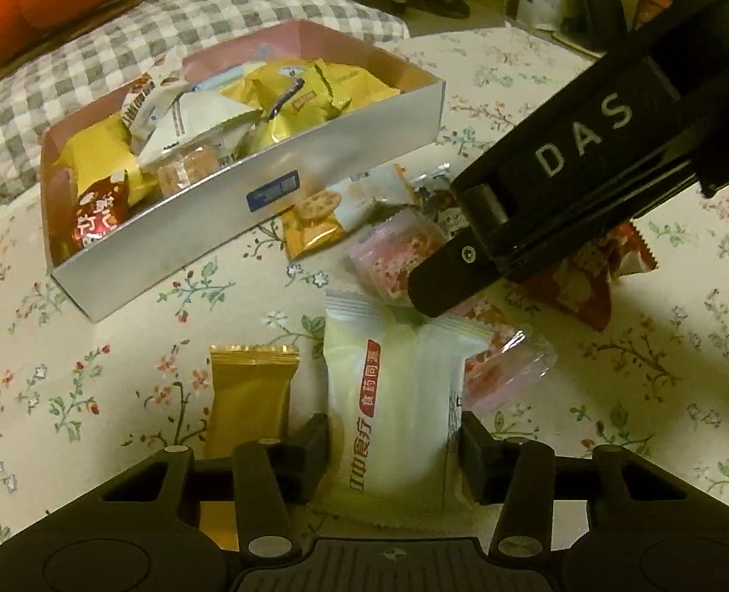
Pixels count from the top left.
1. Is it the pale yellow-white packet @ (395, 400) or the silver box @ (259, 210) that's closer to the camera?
pale yellow-white packet
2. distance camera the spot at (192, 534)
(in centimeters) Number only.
5.9
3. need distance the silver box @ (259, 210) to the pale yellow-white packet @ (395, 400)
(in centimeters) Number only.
13.9
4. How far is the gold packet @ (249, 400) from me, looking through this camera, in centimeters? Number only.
16.8
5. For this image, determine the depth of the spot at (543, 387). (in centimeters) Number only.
17.2
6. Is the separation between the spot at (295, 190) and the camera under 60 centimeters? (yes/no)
yes
